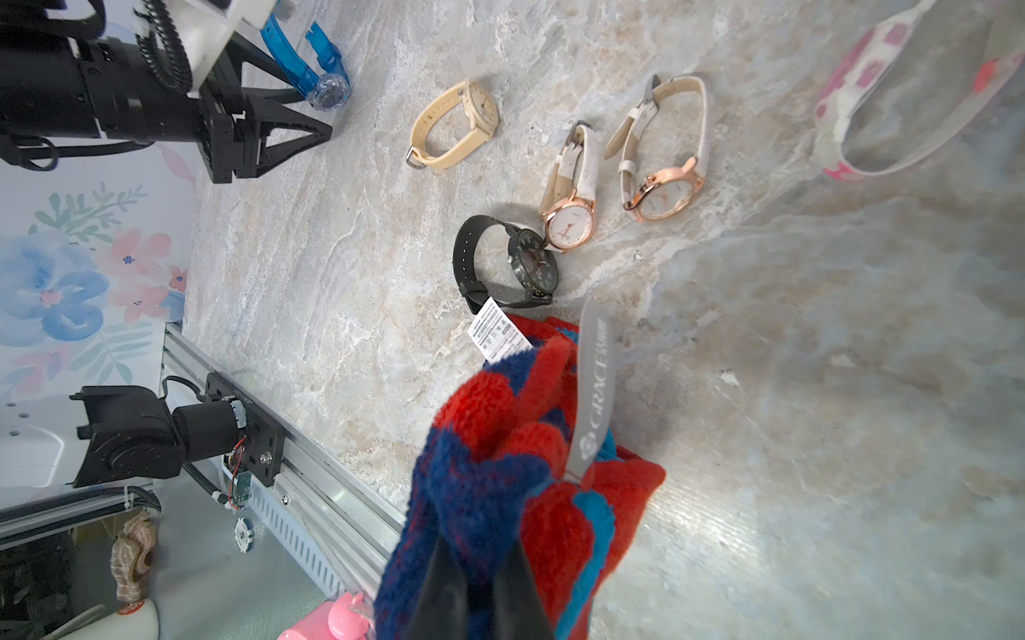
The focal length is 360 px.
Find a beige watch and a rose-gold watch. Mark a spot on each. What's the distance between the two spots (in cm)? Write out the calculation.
Beige watch: at (467, 92), depth ≈ 24.0 cm
Rose-gold watch: at (670, 188), depth ≈ 18.2 cm
Difference in the image plane ≈ 13.3 cm
Depth difference = 24.0 - 18.2 = 5.8 cm
Distance = √(difference in the image plane² + depth difference²) = √(13.3² + 5.8²) = 14.5 cm
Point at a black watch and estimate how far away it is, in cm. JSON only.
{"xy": [531, 261], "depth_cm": 21.6}
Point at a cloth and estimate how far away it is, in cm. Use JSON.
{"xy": [489, 496], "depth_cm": 7.3}
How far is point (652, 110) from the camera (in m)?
0.198
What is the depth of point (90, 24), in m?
0.225
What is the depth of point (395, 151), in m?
0.316
